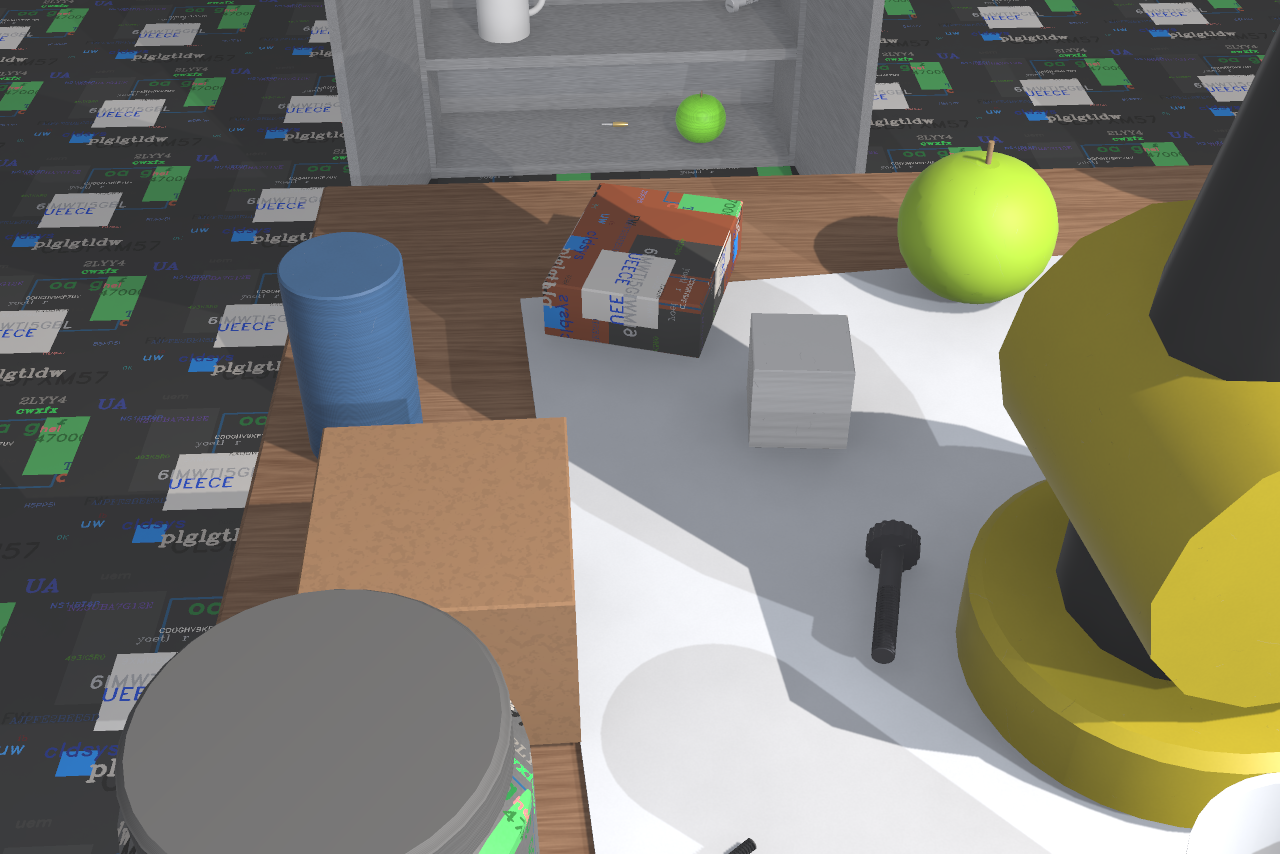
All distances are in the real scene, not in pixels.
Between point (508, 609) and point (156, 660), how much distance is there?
109.1 centimetres

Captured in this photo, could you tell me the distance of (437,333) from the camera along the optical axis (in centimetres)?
62.3

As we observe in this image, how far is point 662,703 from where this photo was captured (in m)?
0.460

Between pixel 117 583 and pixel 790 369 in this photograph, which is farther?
pixel 117 583

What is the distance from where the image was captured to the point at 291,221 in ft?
6.655

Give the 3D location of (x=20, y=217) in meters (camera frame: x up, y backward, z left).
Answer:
(0.302, -2.037, 0.894)

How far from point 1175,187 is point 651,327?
306 mm

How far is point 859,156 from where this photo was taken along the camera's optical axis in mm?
1842

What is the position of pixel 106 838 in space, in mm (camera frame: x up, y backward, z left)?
(-359, -1232, 466)

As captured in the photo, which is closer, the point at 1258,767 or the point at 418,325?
the point at 1258,767

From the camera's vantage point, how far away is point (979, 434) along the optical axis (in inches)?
22.26

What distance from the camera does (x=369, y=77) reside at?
5.939ft

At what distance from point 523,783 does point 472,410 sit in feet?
0.961

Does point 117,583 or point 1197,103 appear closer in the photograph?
point 117,583

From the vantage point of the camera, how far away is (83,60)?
2.441 metres

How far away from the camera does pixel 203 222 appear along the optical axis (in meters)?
2.026

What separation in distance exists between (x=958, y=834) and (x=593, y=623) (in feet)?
0.459

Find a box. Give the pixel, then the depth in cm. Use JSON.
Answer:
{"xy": [644, 270], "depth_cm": 60.8}

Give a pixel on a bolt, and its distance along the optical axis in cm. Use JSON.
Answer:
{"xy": [892, 560], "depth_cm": 49.1}
